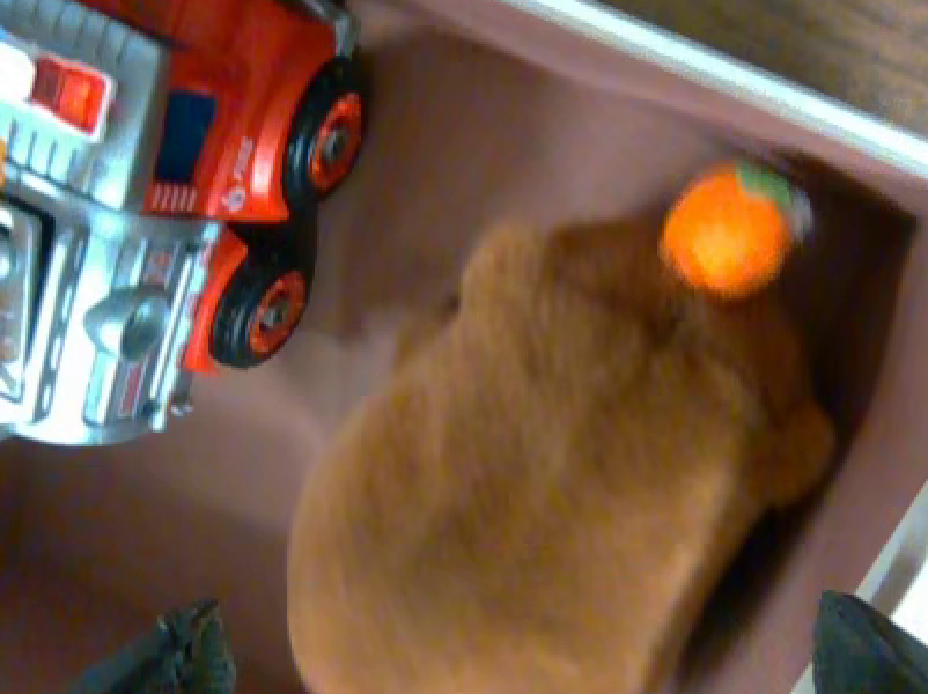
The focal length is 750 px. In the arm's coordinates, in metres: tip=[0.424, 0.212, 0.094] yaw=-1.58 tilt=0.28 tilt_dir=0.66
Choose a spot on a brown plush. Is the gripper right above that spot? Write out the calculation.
Brown plush: at (547, 482)
Going straight down, the gripper lands at: (532, 546)
Error right in the picture: about 0.002 m
Error up in the picture: about 0.011 m
Picture right, in the arm's axes = (cos(yaw), sin(yaw)) = (cos(-1.58), sin(-1.58)) = (-0.009, -1.000)
Picture up, in the arm's axes = (-sin(yaw), cos(yaw)) = (1.000, -0.009)
Move = error right * picture right + error up * picture up = 0.002 * (-0.009, -1.000) + 0.011 * (1.000, -0.009) = (0.011, -0.002) m
Target = tip + move = (0.424, 0.212) + (0.011, -0.002) = (0.435, 0.210) m
Distance to move = sqrt(0.011^2 + (-0.002)^2) = 0.011 m
Lined up (within 0.02 m)? 0.011 < 0.02, so yes
